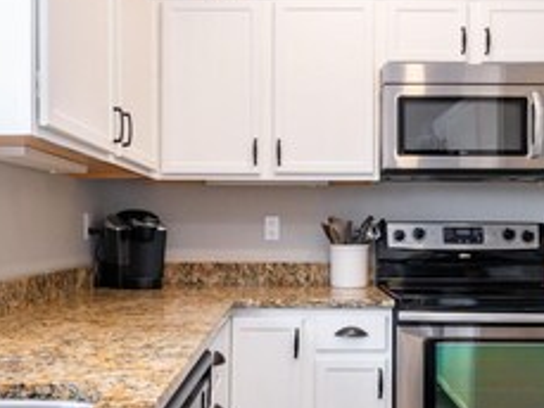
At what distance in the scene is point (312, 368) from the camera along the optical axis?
2482mm

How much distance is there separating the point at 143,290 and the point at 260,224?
60 centimetres

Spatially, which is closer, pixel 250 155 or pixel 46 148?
pixel 46 148

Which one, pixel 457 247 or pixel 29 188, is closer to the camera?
pixel 29 188

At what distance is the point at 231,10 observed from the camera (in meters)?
2.81

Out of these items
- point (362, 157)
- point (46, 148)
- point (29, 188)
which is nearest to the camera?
point (46, 148)

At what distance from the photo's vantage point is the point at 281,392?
248 cm

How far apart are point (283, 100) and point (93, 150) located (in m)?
1.06

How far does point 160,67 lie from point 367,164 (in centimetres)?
91

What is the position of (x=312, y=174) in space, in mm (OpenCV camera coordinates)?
(168, -116, 2802)

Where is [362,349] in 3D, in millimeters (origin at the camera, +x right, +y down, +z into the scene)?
(330, 530, 2473)

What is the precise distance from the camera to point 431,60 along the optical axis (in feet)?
9.05

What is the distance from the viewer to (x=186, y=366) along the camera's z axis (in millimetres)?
1377

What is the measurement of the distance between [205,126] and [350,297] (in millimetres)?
896

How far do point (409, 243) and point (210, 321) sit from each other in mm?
1256

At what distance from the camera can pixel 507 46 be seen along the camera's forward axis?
9.03 ft

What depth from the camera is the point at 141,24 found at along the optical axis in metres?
2.52

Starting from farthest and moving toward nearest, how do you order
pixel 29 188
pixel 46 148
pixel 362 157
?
pixel 362 157
pixel 29 188
pixel 46 148

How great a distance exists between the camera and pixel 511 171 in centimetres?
269

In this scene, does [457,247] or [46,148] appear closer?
[46,148]

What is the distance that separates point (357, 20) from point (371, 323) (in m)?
1.20

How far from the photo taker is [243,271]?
10.2ft

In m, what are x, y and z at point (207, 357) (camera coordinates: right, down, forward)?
(-0.16, 0.40, 1.78)
